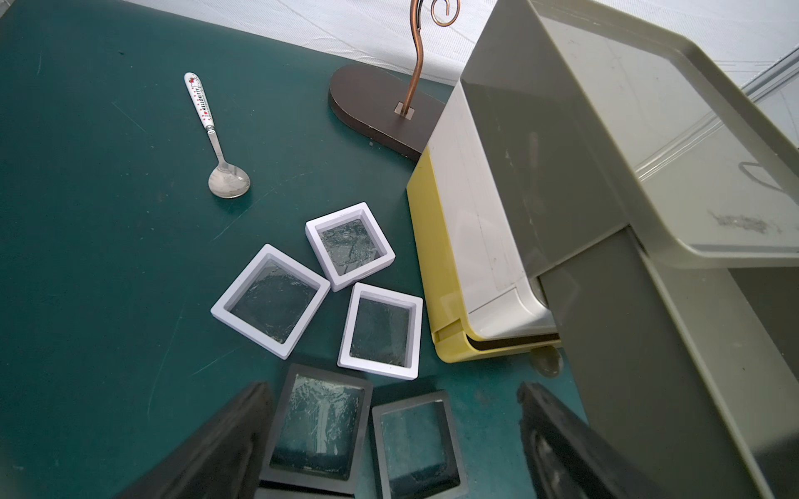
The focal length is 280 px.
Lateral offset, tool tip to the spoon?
Left by 16.3 centimeters
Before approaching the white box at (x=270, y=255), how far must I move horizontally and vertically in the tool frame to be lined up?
Left by 11.3 centimeters, then down by 3.6 centimeters
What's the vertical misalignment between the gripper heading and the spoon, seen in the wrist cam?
Up by 1.5 centimeters
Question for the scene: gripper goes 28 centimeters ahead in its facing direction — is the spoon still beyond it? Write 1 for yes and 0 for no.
0
